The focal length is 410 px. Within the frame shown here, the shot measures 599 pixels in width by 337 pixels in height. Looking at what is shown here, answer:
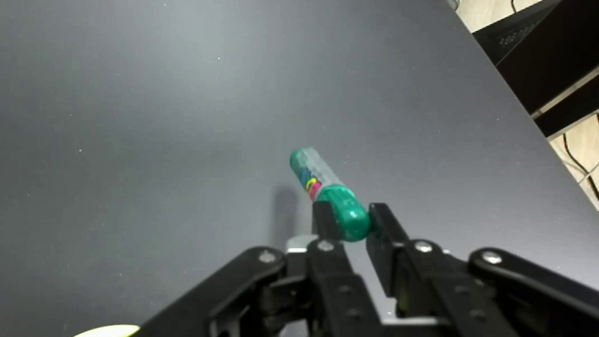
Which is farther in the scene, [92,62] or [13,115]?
[92,62]

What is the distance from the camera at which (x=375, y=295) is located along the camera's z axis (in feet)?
0.940

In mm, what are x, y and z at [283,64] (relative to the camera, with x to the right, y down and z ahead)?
(-14, -88, 350)

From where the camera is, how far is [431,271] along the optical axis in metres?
0.114

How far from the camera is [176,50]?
1.111 ft

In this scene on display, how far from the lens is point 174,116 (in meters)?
0.315

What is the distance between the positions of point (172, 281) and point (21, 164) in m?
0.138

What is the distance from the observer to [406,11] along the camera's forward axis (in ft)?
1.296

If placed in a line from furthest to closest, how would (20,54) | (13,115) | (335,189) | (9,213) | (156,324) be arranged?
(20,54), (13,115), (9,213), (335,189), (156,324)

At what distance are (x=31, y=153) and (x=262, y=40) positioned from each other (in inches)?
7.91

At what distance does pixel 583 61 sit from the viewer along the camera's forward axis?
50.0 centimetres

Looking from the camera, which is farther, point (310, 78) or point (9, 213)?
point (310, 78)

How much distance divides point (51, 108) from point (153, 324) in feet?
0.899

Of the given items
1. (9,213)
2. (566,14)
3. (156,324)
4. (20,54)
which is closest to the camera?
(156,324)

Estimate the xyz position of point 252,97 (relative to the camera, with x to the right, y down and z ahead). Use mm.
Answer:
(-39, -57, 333)

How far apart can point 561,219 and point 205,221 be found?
0.278 meters

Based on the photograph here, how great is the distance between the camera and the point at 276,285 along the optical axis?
0.376 ft

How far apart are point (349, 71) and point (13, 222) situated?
28.0 centimetres

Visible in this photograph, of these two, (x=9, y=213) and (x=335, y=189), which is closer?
(x=335, y=189)

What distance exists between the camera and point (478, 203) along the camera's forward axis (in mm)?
328

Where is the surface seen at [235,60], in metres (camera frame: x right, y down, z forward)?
(-0.054, -0.090, 0.344)

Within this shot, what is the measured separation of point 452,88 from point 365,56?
3.19 inches

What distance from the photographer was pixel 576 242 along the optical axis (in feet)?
1.077
